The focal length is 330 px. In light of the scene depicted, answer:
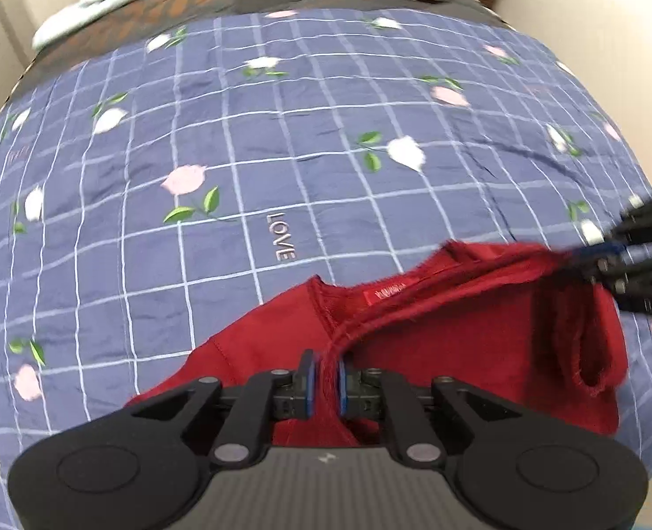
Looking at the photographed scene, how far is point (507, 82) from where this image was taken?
0.46 meters

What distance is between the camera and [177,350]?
0.28 meters

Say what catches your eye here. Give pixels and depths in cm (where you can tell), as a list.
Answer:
- blue checked bedspread (281,149): 36.9 cm
- red shirt (480,352)

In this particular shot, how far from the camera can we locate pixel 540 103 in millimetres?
453

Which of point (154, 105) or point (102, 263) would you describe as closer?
point (102, 263)

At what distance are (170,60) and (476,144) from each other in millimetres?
498

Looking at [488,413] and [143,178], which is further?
[143,178]

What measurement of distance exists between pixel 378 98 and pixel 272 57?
184 mm

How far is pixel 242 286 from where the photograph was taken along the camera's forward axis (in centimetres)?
30.4

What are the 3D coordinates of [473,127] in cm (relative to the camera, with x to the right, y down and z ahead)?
(20.8, -19.7, 40.2)

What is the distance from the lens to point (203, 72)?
0.41 meters

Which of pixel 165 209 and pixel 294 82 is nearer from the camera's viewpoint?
pixel 165 209

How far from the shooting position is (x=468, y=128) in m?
0.40

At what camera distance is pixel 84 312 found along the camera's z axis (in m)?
0.28

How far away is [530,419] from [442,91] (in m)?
0.49

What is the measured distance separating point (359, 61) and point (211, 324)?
0.43 m

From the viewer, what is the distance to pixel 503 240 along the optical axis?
34.2 centimetres

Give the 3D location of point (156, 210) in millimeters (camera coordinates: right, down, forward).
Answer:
(-191, -63, 332)
